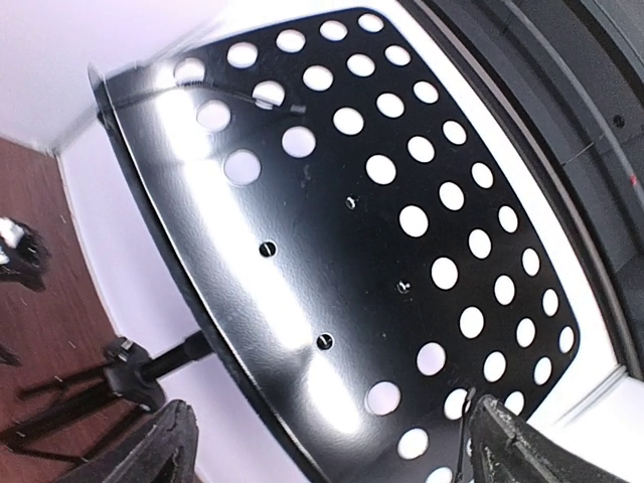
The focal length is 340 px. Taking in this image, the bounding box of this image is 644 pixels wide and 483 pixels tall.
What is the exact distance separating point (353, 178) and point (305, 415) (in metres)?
0.153

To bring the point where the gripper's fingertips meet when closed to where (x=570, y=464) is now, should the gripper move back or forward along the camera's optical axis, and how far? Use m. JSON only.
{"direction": "back", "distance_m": 0.044}

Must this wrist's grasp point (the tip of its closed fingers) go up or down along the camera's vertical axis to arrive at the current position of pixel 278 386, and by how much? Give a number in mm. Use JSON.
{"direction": "down", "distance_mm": 29}

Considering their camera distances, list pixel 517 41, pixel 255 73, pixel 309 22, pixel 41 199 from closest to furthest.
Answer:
pixel 255 73 < pixel 309 22 < pixel 41 199 < pixel 517 41

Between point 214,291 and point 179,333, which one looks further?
point 179,333

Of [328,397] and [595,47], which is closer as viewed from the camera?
[328,397]

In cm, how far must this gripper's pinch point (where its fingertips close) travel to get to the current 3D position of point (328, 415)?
10.4

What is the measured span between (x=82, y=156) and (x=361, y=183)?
2.752 feet

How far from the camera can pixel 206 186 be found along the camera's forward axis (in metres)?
0.197

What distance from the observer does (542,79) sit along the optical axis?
85.34 inches

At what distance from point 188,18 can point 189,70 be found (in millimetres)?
637

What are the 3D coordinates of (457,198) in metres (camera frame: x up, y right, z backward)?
(0.031, 0.099, -0.246)

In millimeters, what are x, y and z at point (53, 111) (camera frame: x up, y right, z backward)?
(316, -674, -613)

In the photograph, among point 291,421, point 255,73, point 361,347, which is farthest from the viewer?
point 255,73

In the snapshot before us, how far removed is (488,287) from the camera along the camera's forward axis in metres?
0.237

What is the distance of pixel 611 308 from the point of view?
1.807 ft

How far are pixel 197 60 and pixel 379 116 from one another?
0.143 m

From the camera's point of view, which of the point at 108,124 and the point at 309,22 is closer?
the point at 108,124

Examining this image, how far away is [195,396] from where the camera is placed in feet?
2.068

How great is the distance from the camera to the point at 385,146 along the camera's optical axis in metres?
0.240

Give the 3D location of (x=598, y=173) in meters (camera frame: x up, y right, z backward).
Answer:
(0.517, 2.130, -2.062)

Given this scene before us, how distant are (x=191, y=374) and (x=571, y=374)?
80.1 cm

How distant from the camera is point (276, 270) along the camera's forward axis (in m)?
0.198

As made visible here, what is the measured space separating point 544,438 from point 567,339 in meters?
0.256

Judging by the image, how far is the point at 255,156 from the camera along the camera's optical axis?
211 millimetres

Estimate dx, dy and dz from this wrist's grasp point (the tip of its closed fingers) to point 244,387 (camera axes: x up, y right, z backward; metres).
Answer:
(-0.029, -0.048, -0.083)

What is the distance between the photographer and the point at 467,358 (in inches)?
8.61
